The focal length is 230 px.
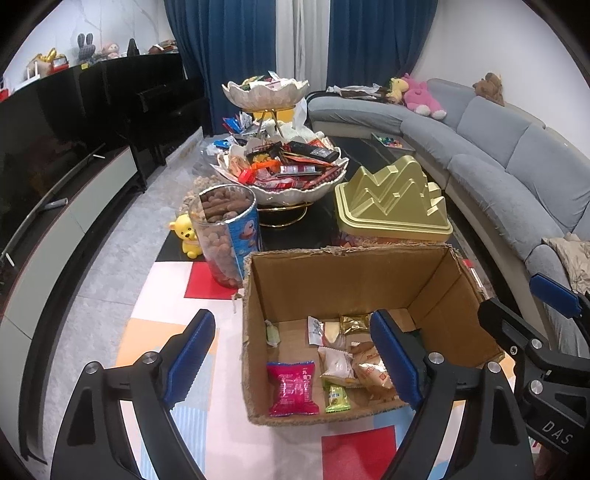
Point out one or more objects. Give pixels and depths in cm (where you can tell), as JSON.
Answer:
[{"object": "mountain-lidded tin", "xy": [391, 199], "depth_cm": 31.3}, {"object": "sofa", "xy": [498, 155]}, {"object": "TV cabinet", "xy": [70, 207]}, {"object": "snack canister", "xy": [227, 229], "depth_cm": 27.7}, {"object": "two-tier snack bowl stand", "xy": [291, 166], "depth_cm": 40.7}, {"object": "patterned cloth", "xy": [173, 332]}]

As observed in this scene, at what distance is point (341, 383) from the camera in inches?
9.18

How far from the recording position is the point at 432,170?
120.1cm

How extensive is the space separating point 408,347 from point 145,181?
6.055 ft

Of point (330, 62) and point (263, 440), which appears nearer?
point (263, 440)

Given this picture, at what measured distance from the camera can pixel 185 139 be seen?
162.9 cm

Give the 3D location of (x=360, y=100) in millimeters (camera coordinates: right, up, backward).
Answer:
(574, 1258, -1542)

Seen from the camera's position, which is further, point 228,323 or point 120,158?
point 120,158

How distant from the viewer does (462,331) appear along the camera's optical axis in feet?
0.642

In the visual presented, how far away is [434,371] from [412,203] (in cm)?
30.0

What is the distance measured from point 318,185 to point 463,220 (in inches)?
50.88

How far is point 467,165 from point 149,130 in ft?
6.962

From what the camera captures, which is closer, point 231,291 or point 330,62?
point 231,291

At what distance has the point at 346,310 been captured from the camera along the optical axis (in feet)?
0.996

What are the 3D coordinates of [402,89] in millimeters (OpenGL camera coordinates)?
(1155, 1697, -1724)

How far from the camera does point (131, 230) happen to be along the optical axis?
1117mm

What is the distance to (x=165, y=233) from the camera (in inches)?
42.82

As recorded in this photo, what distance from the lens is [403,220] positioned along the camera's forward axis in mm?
319
